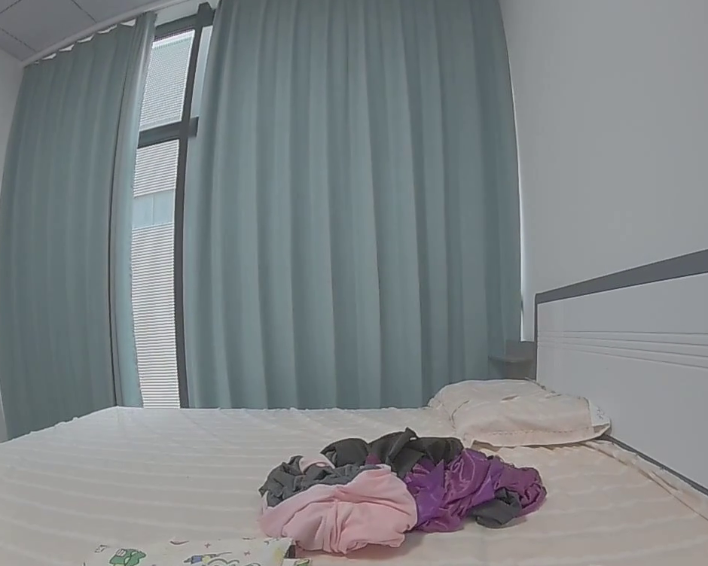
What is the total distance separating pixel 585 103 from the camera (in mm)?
1091

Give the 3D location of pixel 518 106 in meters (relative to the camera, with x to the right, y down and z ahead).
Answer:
(0.798, -0.925, 1.864)

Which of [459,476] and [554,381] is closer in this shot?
[459,476]

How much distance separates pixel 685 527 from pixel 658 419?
0.965 ft

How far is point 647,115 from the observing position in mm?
757

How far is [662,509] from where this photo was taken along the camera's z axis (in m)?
0.46

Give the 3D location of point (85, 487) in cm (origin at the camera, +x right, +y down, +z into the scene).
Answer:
(-61.1, 41.0, 69.1)

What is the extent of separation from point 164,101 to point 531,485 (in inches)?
109.51

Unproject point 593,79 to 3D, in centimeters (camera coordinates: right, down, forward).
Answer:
(68.6, -64.9, 102.4)

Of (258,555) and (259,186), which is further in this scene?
(259,186)

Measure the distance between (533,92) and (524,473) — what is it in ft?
5.39

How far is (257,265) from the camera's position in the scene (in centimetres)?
199.5

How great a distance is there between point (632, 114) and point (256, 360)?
1.80 meters

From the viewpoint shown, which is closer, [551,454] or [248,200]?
[551,454]

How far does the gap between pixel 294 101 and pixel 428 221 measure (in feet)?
3.21

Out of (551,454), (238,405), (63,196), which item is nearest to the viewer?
(551,454)

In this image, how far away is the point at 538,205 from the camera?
62.52 inches

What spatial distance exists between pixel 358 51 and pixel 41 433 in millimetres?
2319

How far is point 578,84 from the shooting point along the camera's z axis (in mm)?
1136

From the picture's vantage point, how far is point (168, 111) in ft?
7.66

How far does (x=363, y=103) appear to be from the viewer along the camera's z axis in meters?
2.02

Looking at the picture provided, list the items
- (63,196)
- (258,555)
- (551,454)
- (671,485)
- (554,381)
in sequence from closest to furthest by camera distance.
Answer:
(258,555) < (671,485) < (551,454) < (554,381) < (63,196)

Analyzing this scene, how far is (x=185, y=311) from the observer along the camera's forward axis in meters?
2.08
